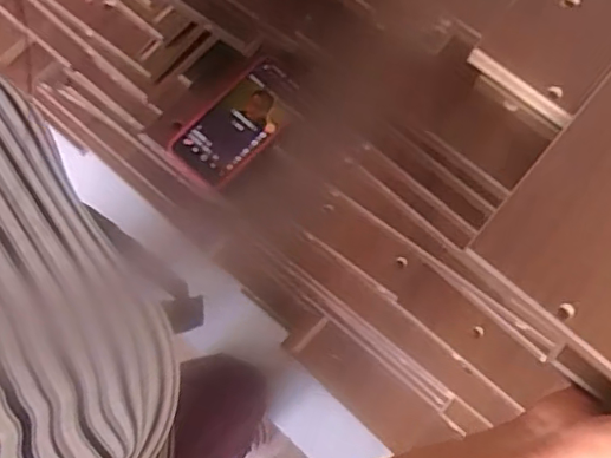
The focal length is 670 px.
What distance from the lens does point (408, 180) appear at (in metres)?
0.626

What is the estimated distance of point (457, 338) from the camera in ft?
2.271

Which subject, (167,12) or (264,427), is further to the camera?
(264,427)

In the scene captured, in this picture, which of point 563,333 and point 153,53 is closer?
point 563,333

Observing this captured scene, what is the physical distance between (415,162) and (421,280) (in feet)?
0.479

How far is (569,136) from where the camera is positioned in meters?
0.481

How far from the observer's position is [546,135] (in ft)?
1.699

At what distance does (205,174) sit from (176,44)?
0.137m

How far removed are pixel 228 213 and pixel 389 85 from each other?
0.251 m

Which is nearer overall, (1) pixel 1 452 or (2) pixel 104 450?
(1) pixel 1 452

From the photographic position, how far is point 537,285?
423 millimetres

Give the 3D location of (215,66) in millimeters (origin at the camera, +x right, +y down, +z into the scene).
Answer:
(-103, -186, 768)

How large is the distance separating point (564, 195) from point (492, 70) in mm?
109

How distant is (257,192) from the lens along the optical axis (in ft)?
2.335

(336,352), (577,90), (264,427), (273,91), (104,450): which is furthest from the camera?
(264,427)

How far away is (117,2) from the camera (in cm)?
69.4

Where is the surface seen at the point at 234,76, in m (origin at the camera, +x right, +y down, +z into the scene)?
(-0.081, -0.174, 0.762)

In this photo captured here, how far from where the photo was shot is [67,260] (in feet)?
1.090

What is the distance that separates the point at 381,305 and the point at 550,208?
28.9 centimetres

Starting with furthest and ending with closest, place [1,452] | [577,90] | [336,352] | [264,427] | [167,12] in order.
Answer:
[264,427], [336,352], [167,12], [577,90], [1,452]

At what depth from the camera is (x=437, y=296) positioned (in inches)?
27.43

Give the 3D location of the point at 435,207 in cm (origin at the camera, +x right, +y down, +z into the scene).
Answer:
(12.2, -2.1, 62.7)
